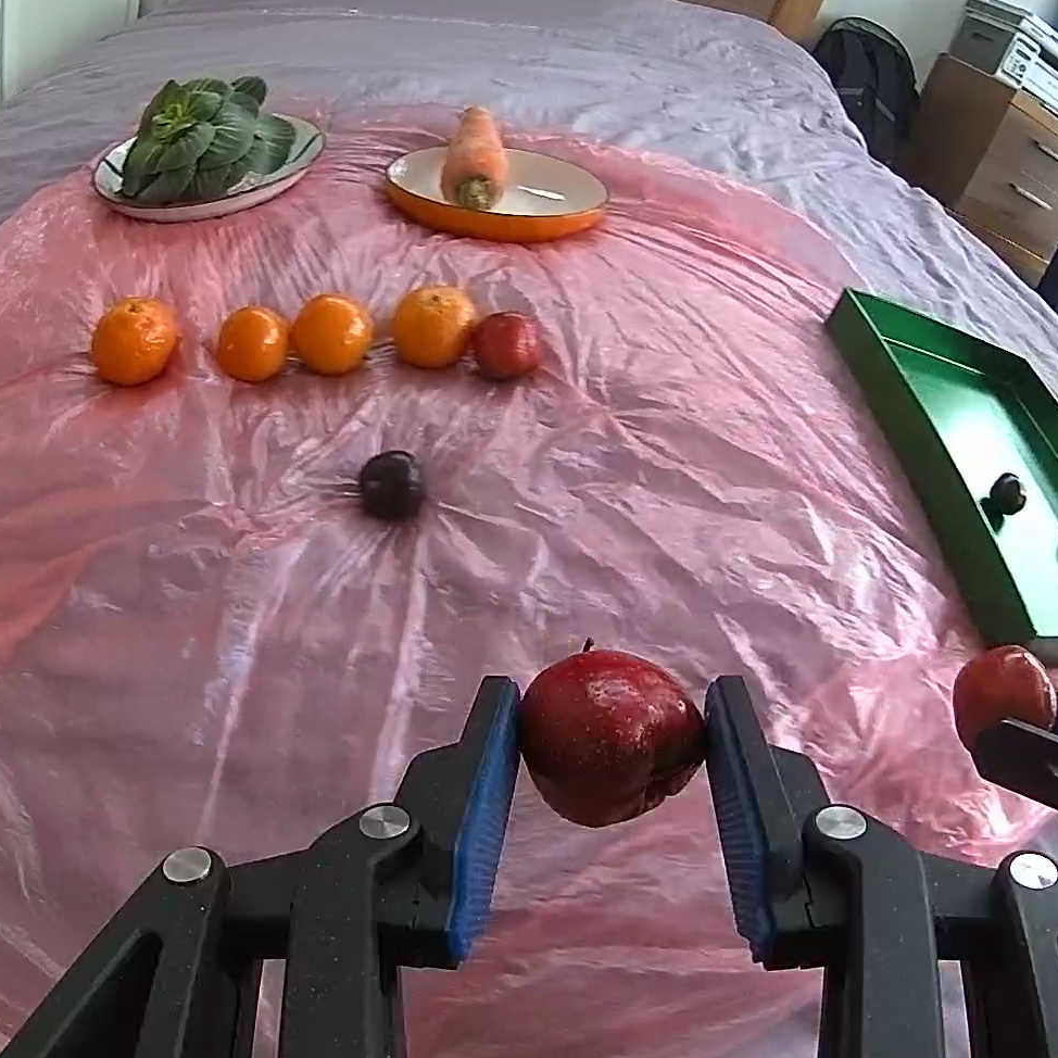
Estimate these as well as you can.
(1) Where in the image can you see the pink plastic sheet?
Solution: [171, 660]
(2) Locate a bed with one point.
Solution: [495, 30]
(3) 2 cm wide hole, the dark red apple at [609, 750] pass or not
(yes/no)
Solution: No.
